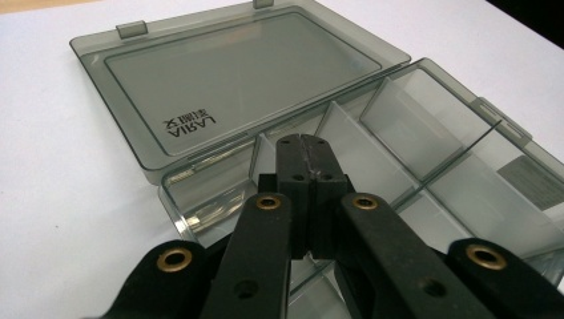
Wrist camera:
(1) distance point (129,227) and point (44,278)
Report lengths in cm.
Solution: My estimate is 3.7 cm.
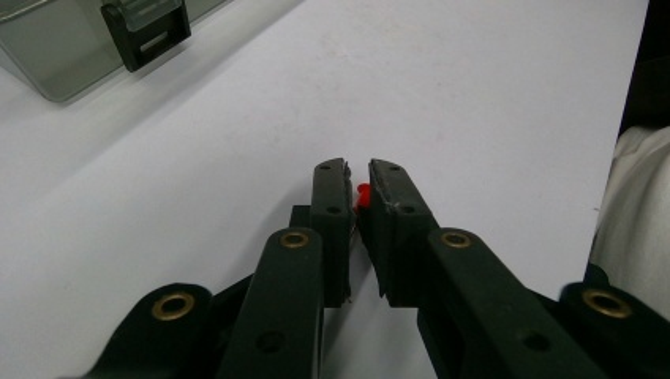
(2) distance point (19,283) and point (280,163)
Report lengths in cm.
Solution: My estimate is 7.6 cm.
